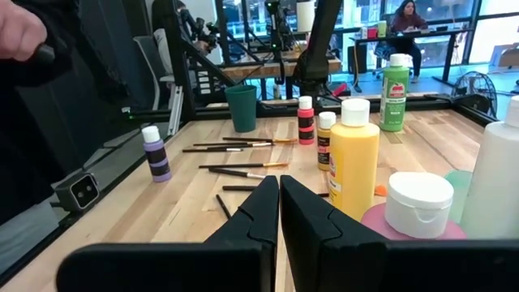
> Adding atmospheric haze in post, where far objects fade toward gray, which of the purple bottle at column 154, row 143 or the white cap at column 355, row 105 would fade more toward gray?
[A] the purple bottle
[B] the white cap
[A]
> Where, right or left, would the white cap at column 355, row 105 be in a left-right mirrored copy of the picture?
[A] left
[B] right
[A]
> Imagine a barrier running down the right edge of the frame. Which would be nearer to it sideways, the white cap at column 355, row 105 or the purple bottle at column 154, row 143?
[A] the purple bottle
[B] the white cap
[B]
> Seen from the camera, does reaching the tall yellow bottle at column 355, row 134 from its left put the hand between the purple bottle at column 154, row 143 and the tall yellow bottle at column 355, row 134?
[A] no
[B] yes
[B]
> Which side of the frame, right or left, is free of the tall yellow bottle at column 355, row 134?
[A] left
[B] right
[A]
